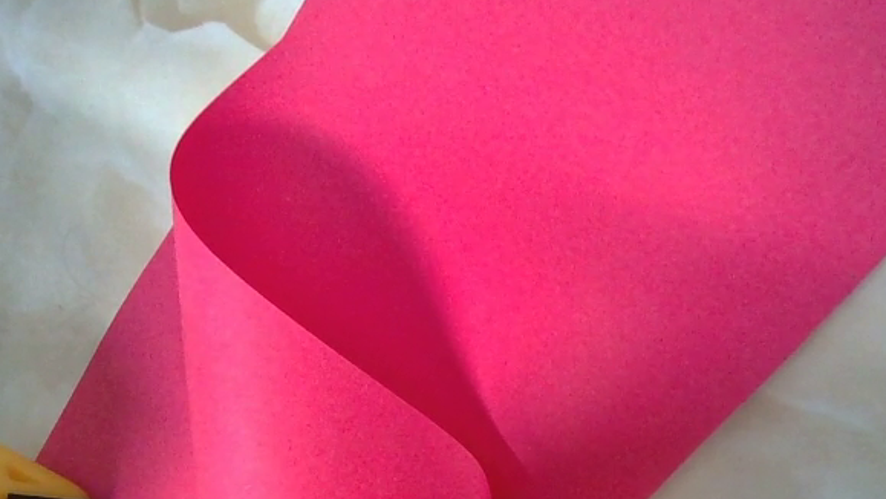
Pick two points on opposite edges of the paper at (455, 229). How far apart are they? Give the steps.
Real span ≈ 9.4 cm
Endpoints: (274, 50), (684, 456)
Span in the image = √((684 − 274)² + (456 − 50)²) = 577 px
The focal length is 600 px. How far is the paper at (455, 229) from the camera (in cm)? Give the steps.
Distance = focal length × real span ÷ span in the image = 600 × 9.4 ÷ 577 = 9.8 cm
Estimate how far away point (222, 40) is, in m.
0.11
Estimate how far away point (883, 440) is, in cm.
7.7
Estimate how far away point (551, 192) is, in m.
0.09
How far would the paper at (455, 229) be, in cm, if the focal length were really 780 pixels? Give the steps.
Distance = focal length × real span ÷ span in the image = 780 × 9.4 ÷ 577 = 12.7 cm
